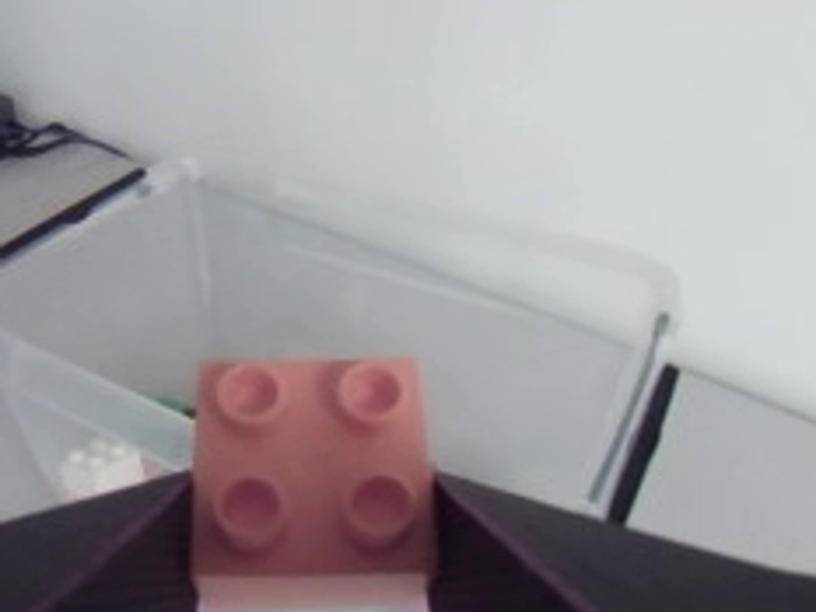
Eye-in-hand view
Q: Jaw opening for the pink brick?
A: ~1.3 inches
